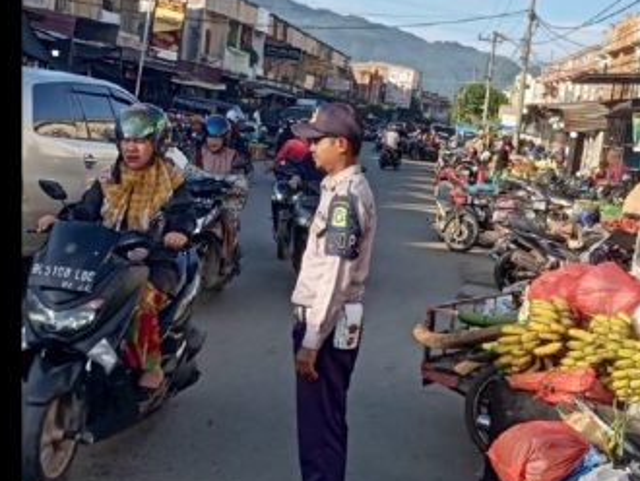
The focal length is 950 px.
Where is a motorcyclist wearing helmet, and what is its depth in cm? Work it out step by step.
Pixel: (142, 210)
Edges: (134, 105), (152, 388)
Size in pixels = sqrt((152 - 134)**2 + (388 - 105)**2) = 284 px
Physical size ~ 138.8 cm
Depth = focal length * physical size / size in pixels = 950 * 138.8 / 284 = 464.3 cm
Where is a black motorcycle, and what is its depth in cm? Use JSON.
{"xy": [92, 344], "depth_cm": 381.0}
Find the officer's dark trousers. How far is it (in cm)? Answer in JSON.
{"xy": [324, 433], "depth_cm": 359.0}
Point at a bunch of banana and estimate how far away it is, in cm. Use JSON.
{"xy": [633, 353], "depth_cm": 416.7}
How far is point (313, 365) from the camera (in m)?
3.520
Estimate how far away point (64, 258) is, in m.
3.902
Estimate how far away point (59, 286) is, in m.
3.842
